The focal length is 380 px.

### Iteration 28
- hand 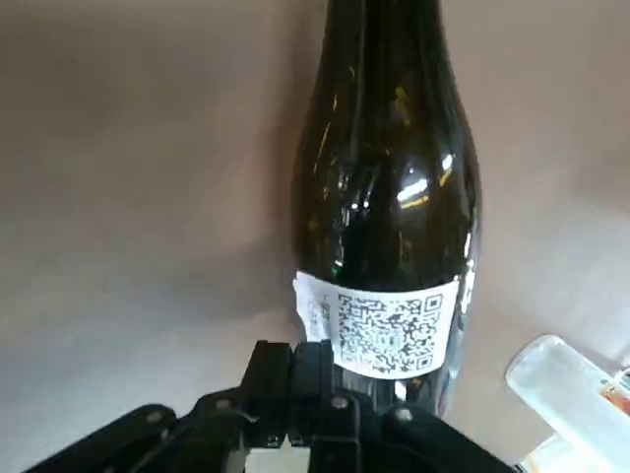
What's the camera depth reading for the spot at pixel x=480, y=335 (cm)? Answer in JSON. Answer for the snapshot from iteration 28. {"value_cm": 38.3}
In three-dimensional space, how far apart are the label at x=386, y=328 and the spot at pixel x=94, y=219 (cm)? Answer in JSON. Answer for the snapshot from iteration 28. {"value_cm": 12.6}

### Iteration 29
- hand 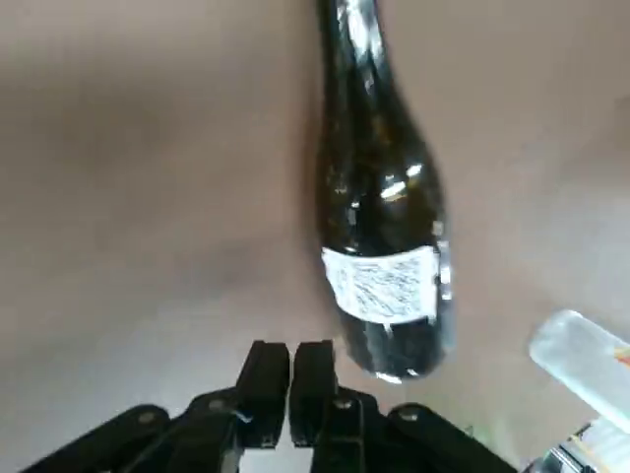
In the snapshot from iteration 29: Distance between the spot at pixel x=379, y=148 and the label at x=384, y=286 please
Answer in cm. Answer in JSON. {"value_cm": 7.9}
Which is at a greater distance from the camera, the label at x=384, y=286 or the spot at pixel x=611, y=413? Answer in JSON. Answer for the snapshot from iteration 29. {"value": "spot at pixel x=611, y=413"}
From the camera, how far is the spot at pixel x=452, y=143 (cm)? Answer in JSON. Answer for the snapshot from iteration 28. {"value_cm": 13.7}
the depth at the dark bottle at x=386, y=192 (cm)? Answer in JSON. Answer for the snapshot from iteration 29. {"value_cm": 20.9}
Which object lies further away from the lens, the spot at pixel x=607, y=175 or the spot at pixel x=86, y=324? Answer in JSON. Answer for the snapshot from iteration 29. {"value": "spot at pixel x=607, y=175"}
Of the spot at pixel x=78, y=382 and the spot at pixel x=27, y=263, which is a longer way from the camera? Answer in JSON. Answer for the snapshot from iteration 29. {"value": "spot at pixel x=78, y=382"}
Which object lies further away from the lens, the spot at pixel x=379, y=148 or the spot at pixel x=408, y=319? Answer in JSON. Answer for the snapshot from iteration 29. {"value": "spot at pixel x=408, y=319"}
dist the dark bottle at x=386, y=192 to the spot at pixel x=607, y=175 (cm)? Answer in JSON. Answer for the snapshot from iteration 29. {"value_cm": 35.3}
